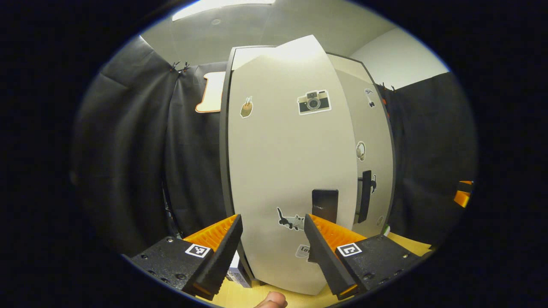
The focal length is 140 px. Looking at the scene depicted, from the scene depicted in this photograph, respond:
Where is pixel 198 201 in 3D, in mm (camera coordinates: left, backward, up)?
(381, -587, -266)

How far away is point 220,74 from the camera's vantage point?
23.43 inches

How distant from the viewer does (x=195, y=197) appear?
0.58m

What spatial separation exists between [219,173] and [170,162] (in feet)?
0.88

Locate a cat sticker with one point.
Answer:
(290, 221)

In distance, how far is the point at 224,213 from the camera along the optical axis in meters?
0.61

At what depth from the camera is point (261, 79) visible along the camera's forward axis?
236mm

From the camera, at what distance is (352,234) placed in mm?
82

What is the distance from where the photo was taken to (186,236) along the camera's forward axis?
1.733 ft

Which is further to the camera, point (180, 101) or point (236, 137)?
point (180, 101)

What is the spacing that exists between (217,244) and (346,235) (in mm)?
102

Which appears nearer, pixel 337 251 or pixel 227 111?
pixel 337 251

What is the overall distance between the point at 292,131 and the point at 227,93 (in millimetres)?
215

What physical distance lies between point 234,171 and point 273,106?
0.16 meters

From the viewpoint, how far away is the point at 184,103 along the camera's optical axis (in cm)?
58.8

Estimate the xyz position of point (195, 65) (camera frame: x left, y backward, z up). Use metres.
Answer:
(0.505, -0.591, 0.665)

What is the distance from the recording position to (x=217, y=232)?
94 millimetres

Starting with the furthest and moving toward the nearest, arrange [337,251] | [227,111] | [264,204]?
[227,111] > [264,204] > [337,251]
